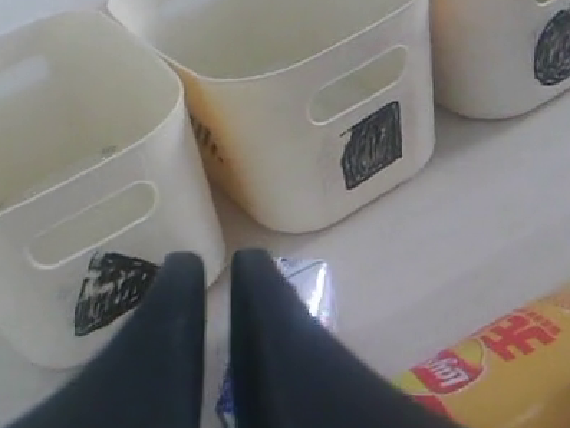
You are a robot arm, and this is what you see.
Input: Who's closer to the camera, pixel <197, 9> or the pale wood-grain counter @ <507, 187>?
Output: The pale wood-grain counter @ <507, 187>
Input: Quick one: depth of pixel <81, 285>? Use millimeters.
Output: Roughly 425 mm
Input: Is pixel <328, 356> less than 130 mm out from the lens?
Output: Yes
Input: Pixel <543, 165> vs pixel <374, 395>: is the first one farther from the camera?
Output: Yes
